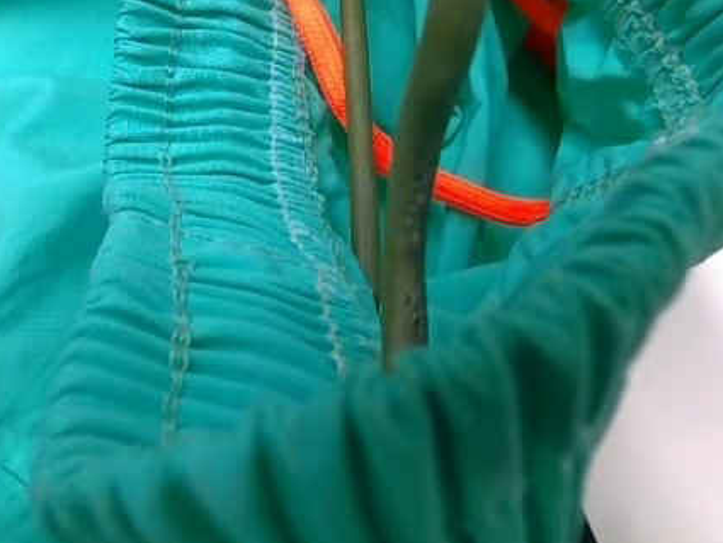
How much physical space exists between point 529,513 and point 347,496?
0.060 feet

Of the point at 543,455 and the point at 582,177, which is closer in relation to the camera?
the point at 543,455

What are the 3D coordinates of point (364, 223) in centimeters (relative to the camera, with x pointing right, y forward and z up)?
(0.0, 9.1, 0.6)

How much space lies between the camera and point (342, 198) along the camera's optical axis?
0.315ft

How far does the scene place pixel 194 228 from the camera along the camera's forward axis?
8.2cm

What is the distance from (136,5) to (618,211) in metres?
0.069

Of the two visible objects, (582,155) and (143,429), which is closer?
(143,429)

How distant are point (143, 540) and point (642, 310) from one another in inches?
2.09

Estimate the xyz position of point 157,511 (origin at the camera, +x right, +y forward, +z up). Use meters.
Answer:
(-0.018, 0.059, -0.021)

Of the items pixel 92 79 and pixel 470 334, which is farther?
pixel 92 79

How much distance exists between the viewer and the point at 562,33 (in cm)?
9.8

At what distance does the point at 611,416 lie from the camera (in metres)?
0.070

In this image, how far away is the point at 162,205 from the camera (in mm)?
82

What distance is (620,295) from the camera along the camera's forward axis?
6.9 centimetres

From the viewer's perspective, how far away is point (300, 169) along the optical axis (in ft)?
0.301

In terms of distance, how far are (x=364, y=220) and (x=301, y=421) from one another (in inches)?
1.52

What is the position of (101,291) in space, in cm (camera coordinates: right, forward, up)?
(-2.9, 7.3, -0.2)

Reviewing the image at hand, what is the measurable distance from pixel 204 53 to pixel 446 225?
43mm

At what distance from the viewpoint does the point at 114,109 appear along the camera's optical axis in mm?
87

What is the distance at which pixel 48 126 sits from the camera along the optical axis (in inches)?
3.90
